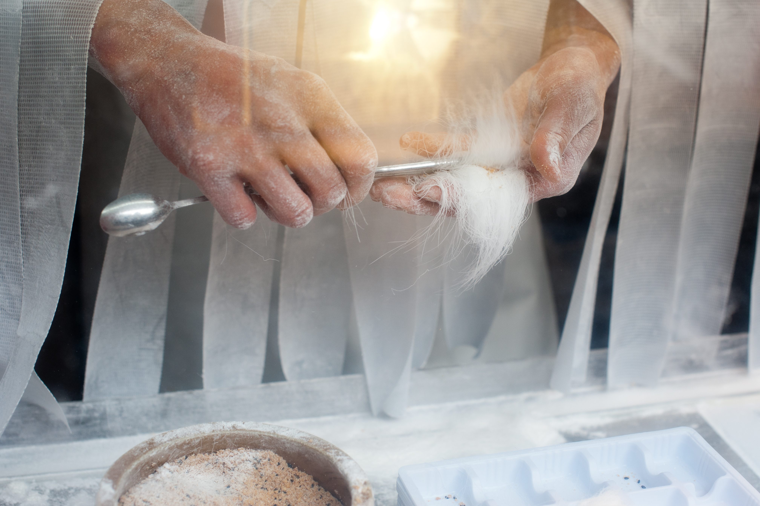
the metal spoon near (158, 208) overall length	19.0 cm.
distance camera to the metal spoon near (158, 208)	35.8 cm.
